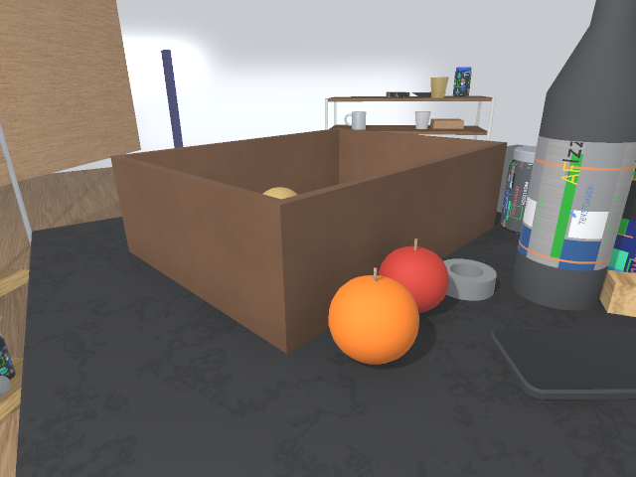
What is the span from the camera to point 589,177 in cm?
32.2

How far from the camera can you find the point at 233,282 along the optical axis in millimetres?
339

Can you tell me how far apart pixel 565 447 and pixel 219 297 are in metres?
0.28

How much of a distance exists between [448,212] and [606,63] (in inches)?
7.77

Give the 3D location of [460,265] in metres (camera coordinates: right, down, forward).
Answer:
(0.149, 0.029, 0.417)

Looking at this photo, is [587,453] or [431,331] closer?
[587,453]

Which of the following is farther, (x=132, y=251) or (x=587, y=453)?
(x=132, y=251)

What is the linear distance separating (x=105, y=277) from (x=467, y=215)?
429mm

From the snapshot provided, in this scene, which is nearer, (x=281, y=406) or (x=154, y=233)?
(x=281, y=406)

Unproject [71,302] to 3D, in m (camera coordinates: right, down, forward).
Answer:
(-0.239, 0.062, 0.387)

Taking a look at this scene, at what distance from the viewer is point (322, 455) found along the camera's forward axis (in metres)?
0.22

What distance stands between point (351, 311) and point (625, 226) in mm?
304

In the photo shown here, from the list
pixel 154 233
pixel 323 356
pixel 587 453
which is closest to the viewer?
pixel 587 453

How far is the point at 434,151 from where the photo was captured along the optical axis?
0.60m

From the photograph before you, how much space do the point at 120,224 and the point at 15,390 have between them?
2.917 ft

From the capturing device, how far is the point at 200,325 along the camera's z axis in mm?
347

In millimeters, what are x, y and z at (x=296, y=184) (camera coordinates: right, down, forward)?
(-36, -91, 673)

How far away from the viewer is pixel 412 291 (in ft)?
1.09

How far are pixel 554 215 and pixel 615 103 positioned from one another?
9.5 centimetres

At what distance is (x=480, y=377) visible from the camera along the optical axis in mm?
283

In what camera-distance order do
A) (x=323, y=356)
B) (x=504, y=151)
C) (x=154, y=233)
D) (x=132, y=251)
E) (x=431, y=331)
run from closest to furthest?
1. (x=323, y=356)
2. (x=431, y=331)
3. (x=154, y=233)
4. (x=132, y=251)
5. (x=504, y=151)

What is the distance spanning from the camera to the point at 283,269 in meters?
0.28

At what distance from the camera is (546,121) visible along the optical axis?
1.122 ft
